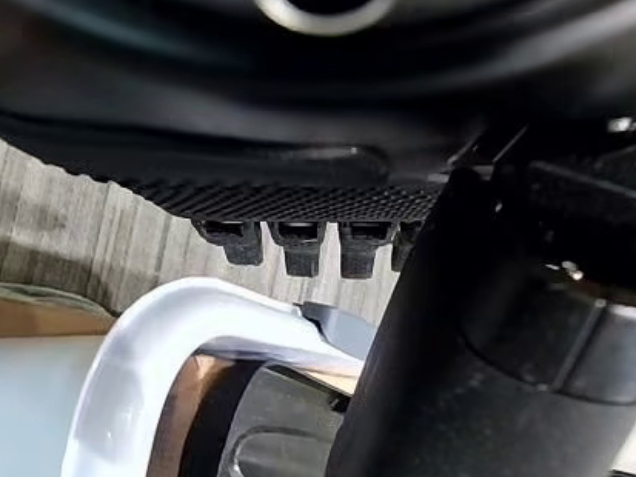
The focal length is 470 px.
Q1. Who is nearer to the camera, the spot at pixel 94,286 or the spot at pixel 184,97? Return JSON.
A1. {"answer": "spot at pixel 184,97"}

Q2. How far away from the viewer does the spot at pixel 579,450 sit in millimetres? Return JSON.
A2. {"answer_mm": 61}

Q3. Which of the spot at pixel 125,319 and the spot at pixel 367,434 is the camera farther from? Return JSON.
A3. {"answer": "spot at pixel 125,319"}

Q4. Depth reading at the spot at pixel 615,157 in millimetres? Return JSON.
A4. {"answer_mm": 57}

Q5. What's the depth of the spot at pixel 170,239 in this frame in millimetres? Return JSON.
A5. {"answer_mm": 691}

